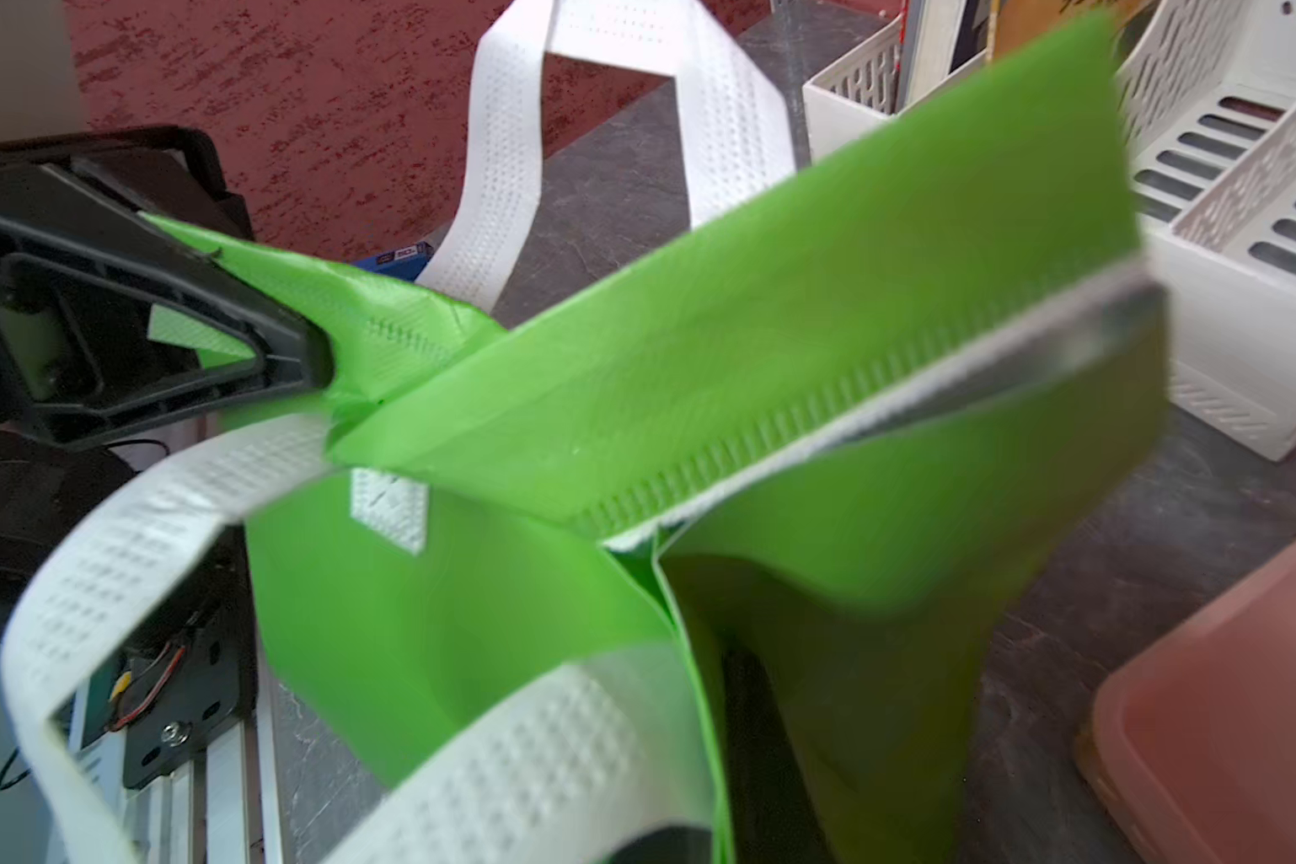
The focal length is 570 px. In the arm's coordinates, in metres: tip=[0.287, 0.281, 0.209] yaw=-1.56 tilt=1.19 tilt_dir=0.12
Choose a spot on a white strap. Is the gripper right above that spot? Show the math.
White strap: pixel (608, 8)
Spot straight below the gripper: (844, 813)
Gap right in the image ≈ -0.020 m
Gap up in the image ≈ 0.142 m
Image right, in the arm's axes = (cos(yaw), sin(yaw)) = (cos(-1.56), sin(-1.56)) = (0.011, -1.000)
Image up, in the arm's axes = (-sin(yaw), cos(yaw)) = (1.000, 0.011)
Move = gap right * image right + gap up * image up = -0.020 * (0.011, -1.000) + 0.142 * (1.000, 0.011) = (0.142, 0.022) m
New position = tip + move = (0.287, 0.281) + (0.142, 0.022) = (0.429, 0.303) m
Length of the move = sqrt(0.142^2 + 0.022^2) = 0.144 m
Lined up (within 0.02 m)? 0.144 >= 0.02, so no
